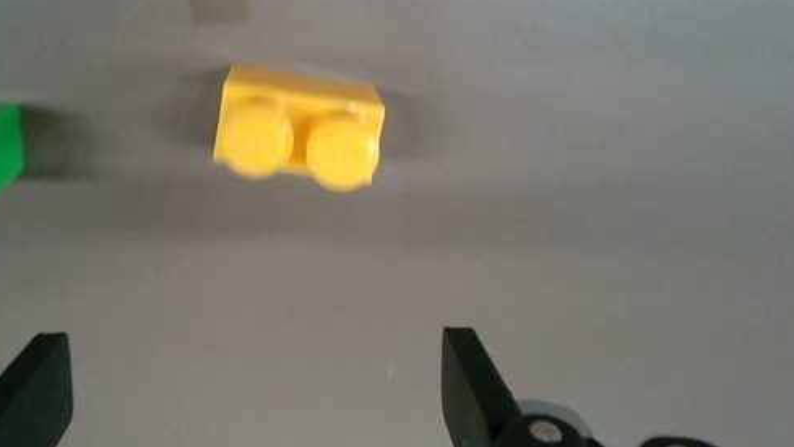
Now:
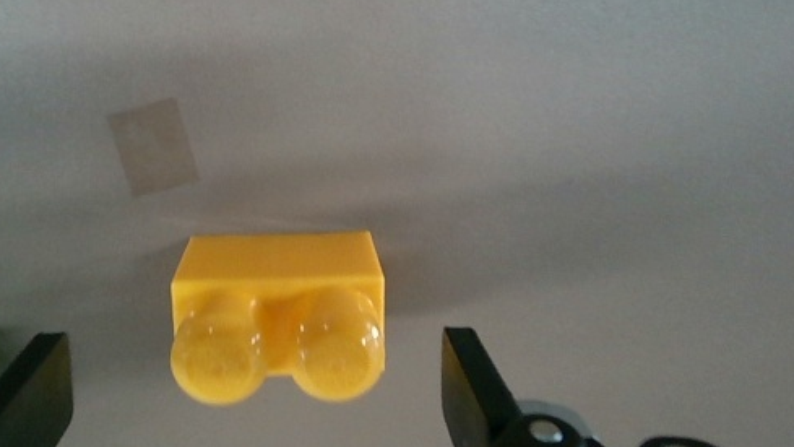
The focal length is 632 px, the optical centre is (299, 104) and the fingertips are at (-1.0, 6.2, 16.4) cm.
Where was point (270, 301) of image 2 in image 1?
[295, 111]
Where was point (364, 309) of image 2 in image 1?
[367, 126]
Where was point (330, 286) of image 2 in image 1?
[342, 107]
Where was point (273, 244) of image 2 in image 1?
[299, 78]
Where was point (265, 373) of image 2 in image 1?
[285, 159]
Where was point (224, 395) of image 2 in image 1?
[257, 165]
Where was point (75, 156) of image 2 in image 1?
out of view
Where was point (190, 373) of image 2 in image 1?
[232, 145]
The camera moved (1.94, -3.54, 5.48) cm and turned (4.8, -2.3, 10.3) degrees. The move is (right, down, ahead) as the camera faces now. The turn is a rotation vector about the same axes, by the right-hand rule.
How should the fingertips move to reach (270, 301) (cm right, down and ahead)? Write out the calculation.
In image 1: (295, 111)
Lens distortion: small
With the camera's turn undone = (295, 111) rotated by (-4.8, 2.3, -10.3) degrees = (326, 162)
Disparity in y = 162 - 301 = -139 px
Pixels from centre = 162 - 104 = 58 px
Depth = (focal length * move down - pixels from centre * move ahead) / disparity = (632 * (-3.54) - 58 * 5.48) / (-139) = (-2237.28 - 317.84) / (-139) = -2555.12 / (-139) = 18.4 cm
Right of the camera = (x - centre x) * depth / focal length = (270 - 299) * 18.4 / 632 = -0.8 cm
Down from the camera = (y - centre y) * depth / focal length = (301 - 104) * 18.4 / 632 = 5.7 cm
From the fingertips = (right, down, depth) - fingertips = (-0.8, 5.7, 18.4) - (-1.0, 6.2, 16.4) = (0.2, -0.5, 2.0) cm
Between the fingers? no
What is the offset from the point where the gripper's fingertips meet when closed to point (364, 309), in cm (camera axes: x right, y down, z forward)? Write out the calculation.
In image 1: (367, 126)
Lens distortion: small
With the camera's turn undone = (367, 126) rotated by (-4.8, 2.3, -10.3) degrees = (401, 164)
Disparity in y = 164 - 309 = -145 px
Pixels from centre = 164 - 104 = 60 px
Depth = (focal length * move down - pixels from centre * move ahead) / disparity = (632 * (-3.54) - 60 * 5.48) / (-145) = (-2237.28 - 328.8) / (-145) = -2566.08 / (-145) = 17.7 cm
Right of the camera = (x - centre x) * depth / focal length = (364 - 299) * 17.7 / 632 = 1.8 cm
Down from the camera = (y - centre y) * depth / focal length = (309 - 104) * 17.7 / 632 = 5.7 cm
From the fingertips = (right, down, depth) - fingertips = (1.8, 5.7, 17.7) - (-1.0, 6.2, 16.4) = (2.8, -0.5, 1.3) cm
Between the fingers? maybe
